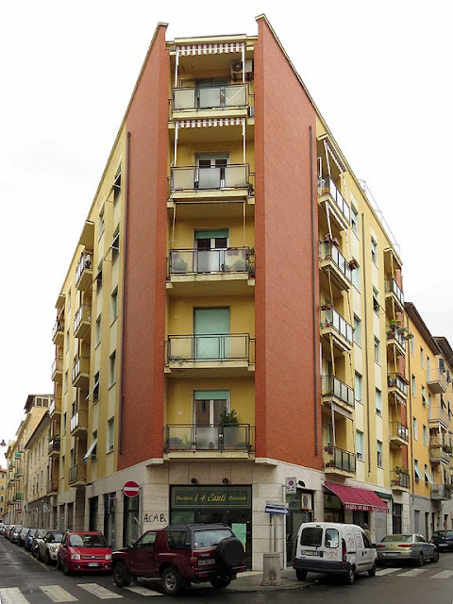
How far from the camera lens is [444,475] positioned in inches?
2215

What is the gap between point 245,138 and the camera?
28.0 m

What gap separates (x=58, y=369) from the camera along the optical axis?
55781 mm

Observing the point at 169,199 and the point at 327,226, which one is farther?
the point at 327,226

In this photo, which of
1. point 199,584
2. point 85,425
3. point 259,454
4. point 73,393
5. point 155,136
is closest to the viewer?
point 199,584

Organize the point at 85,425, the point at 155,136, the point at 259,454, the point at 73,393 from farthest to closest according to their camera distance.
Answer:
the point at 73,393 → the point at 85,425 → the point at 155,136 → the point at 259,454

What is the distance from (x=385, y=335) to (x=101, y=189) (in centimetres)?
1750

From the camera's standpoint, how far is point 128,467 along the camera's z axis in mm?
27641

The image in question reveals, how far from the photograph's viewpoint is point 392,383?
41781mm

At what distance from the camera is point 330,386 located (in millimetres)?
30531

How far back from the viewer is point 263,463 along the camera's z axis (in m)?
24.2

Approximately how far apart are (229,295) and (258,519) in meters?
7.72

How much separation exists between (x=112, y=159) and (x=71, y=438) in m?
18.2

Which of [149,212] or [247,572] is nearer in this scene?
[247,572]

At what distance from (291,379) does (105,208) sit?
49.7 ft

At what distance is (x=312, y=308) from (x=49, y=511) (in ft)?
104

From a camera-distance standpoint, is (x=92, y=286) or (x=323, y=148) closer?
(x=323, y=148)

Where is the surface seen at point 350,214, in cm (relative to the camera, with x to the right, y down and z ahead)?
(604, -425, 3694)

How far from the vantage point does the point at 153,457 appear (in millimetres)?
24484

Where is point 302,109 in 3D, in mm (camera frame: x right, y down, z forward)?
(3175, -8026, 31703)

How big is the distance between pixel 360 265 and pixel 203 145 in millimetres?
12865

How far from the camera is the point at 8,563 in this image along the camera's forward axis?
30062mm

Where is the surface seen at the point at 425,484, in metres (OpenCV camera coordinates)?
(13.23, 12.16, 50.53)
